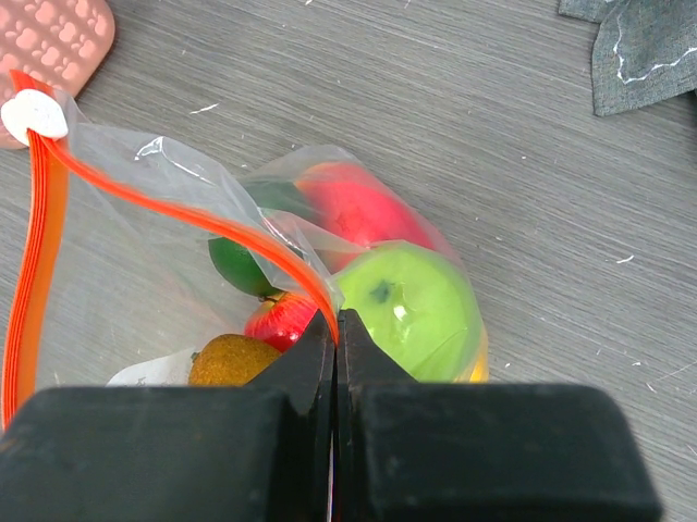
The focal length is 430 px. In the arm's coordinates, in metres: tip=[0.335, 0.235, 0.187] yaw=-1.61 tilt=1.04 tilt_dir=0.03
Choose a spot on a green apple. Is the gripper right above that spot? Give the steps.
Green apple: pixel (415, 303)
Where the gripper would land: (365, 326)
Gap right in the image: about 0.031 m
Gap up in the image: about 0.009 m
Image right, in the arm's axes = (cos(yaw), sin(yaw)) = (cos(-1.61), sin(-1.61)) = (-0.039, -0.999)
Image up, in the arm's axes = (-sin(yaw), cos(yaw)) = (0.999, -0.039)
Move = gap right * image right + gap up * image up = 0.031 * (-0.039, -0.999) + 0.009 * (0.999, -0.039) = (0.008, -0.031) m
Goal = tip + move = (0.335, 0.235) + (0.008, -0.031) = (0.343, 0.204) m
Distance to move = sqrt(0.008^2 + (-0.031)^2) = 0.032 m
Lined up (within 0.02 m)? 0.032 >= 0.02, so no
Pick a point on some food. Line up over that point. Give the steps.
Food: pixel (231, 359)
Where the gripper would land: (365, 326)
Gap right in the image: about -0.054 m
Gap up in the image: about -0.017 m
Image right, in the arm's axes = (cos(yaw), sin(yaw)) = (cos(-1.61), sin(-1.61)) = (-0.039, -0.999)
Image up, in the arm's axes = (-sin(yaw), cos(yaw)) = (0.999, -0.039)
Move = gap right * image right + gap up * image up = -0.054 * (-0.039, -0.999) + (-0.017) * (0.999, -0.039) = (-0.015, 0.055) m
Goal = tip + move = (0.335, 0.235) + (-0.015, 0.055) = (0.320, 0.290) m
Distance to move = sqrt((-0.015)^2 + 0.055^2) = 0.057 m
Lined up to begin with (within 0.02 m)? 0.057 >= 0.02, so no
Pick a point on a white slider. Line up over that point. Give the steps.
White slider: pixel (33, 109)
Where the gripper would land: (365, 326)
Gap right in the image: about -0.087 m
Gap up in the image: about 0.061 m
Image right, in the arm's axes = (cos(yaw), sin(yaw)) = (cos(-1.61), sin(-1.61)) = (-0.039, -0.999)
Image up, in the arm's axes = (-sin(yaw), cos(yaw)) = (0.999, -0.039)
Move = gap right * image right + gap up * image up = -0.087 * (-0.039, -0.999) + 0.061 * (0.999, -0.039) = (0.064, 0.085) m
Goal = tip + move = (0.335, 0.235) + (0.064, 0.085) = (0.399, 0.320) m
Distance to move = sqrt(0.064^2 + 0.085^2) = 0.106 m
Lined up to begin with (within 0.02 m)? 0.106 >= 0.02, so no
